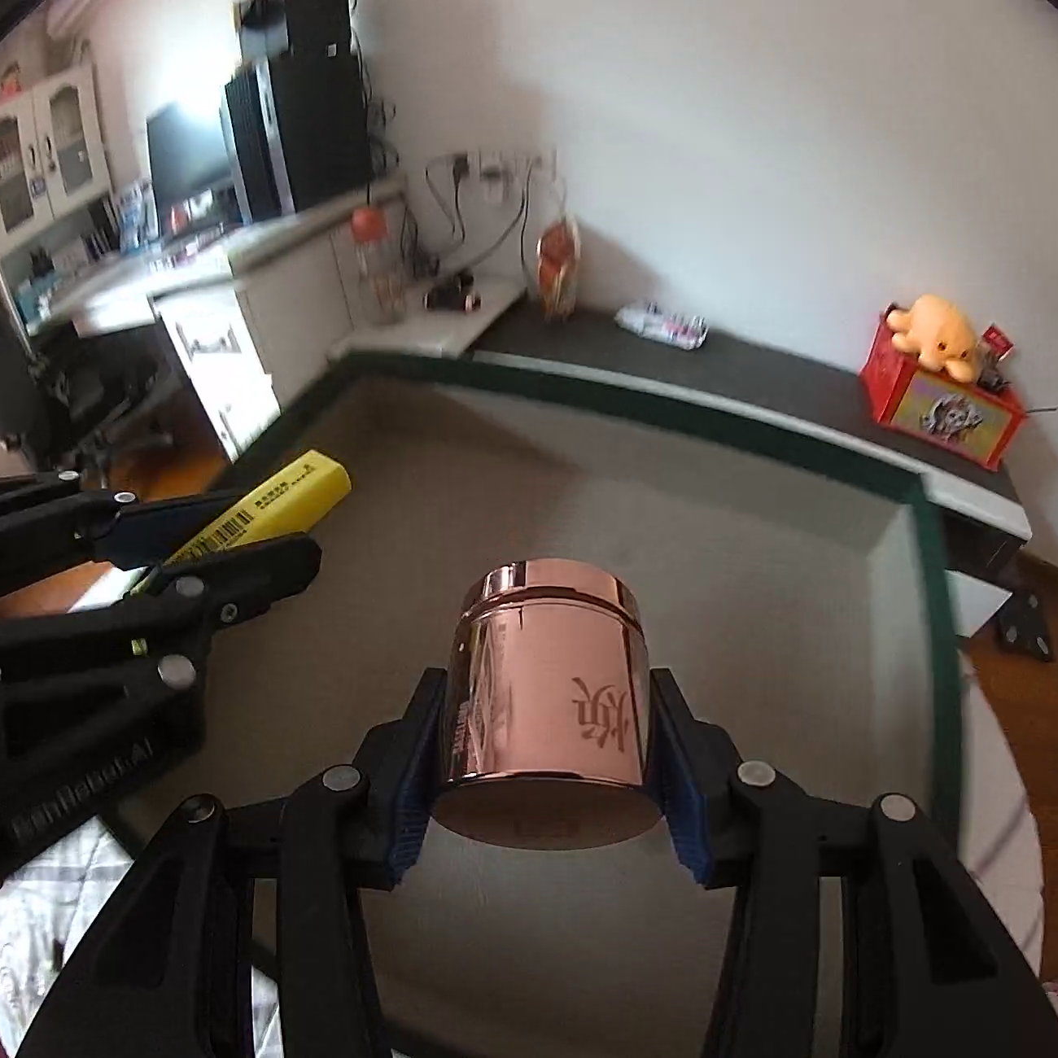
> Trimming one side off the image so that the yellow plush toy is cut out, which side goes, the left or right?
Right
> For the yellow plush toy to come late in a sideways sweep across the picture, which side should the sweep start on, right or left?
Left
